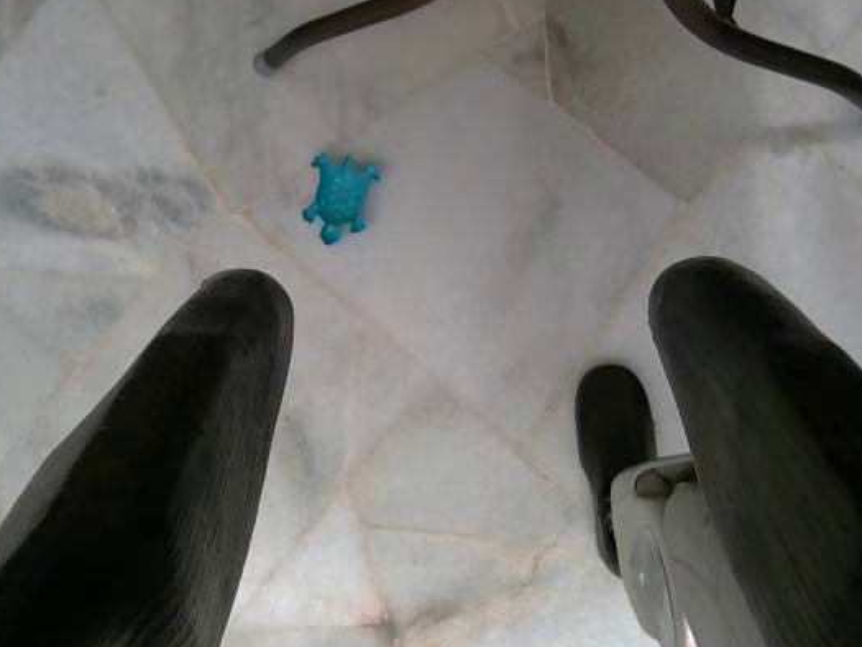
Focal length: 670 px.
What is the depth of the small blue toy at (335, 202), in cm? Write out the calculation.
Physical span ~ 8.9 cm
Opposite edges: (324, 241), (350, 158)
Span in pixels = sqrt((350 - 324)**2 + (241 - 158)**2) = 87 px
Depth = focal length * physical span / span in pixels = 670 * 8.9 / 87 = 68.5 cm
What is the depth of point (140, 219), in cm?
72.3
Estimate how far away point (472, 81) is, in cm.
69.5
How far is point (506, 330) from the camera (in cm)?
66.2
